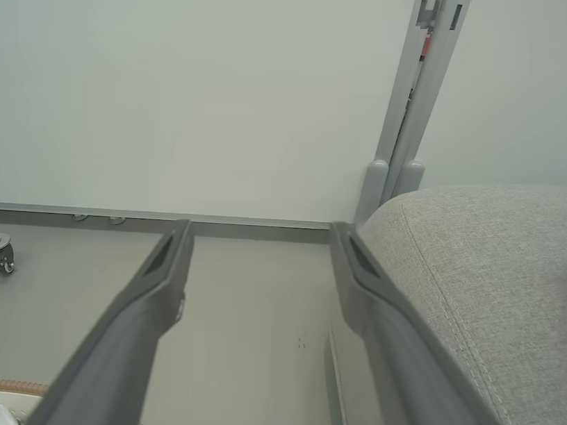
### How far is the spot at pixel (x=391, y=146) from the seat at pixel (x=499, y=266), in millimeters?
approx. 391 millimeters

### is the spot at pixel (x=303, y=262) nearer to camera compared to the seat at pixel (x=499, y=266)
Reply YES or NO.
NO

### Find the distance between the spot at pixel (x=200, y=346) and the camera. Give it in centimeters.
approx. 57.3 centimeters

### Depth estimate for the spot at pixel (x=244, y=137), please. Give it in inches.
approx. 24.5 inches

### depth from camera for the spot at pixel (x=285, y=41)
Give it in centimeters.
approx. 52.9 centimeters

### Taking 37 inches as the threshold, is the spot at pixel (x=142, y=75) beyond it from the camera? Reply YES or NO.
NO

